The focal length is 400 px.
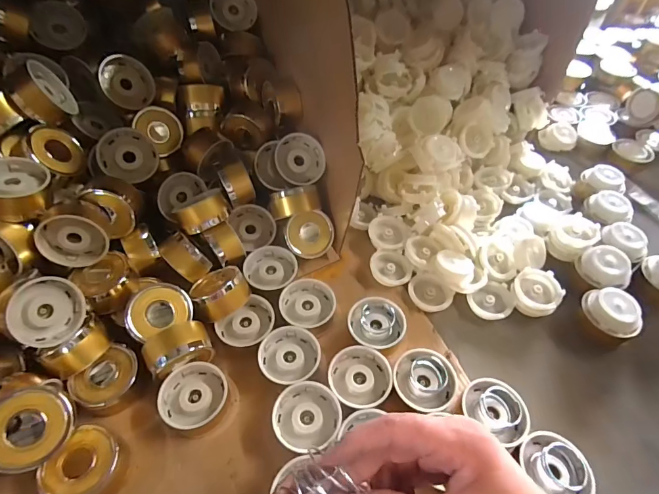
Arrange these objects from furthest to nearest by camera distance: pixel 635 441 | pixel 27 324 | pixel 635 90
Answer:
pixel 635 90, pixel 635 441, pixel 27 324

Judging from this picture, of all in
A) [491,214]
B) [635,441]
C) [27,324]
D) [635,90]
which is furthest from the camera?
[635,90]

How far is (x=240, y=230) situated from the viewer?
0.53 metres

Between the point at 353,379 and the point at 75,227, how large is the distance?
1.117 feet

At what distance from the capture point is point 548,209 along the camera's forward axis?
60.3 centimetres

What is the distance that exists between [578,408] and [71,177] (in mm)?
656

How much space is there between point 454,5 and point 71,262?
26.20 inches

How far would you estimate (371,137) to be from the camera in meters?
0.57

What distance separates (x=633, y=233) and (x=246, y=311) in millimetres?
518

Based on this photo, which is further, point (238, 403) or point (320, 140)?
point (320, 140)

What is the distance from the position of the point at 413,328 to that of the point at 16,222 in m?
0.46

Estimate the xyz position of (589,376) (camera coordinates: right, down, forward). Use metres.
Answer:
(0.311, 0.156, 0.475)

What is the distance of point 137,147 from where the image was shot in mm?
491

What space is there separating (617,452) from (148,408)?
49.9cm

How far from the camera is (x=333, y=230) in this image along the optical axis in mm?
532

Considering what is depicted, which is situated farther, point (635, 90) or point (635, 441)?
point (635, 90)

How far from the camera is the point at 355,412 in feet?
1.30

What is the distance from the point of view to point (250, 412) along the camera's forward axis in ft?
1.39

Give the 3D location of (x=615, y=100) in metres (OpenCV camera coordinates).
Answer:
(0.545, -0.279, 0.754)

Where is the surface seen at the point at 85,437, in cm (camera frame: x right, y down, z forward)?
(-23.2, 18.1, 37.7)

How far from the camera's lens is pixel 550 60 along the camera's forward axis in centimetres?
63.1

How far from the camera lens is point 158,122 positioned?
0.54 metres
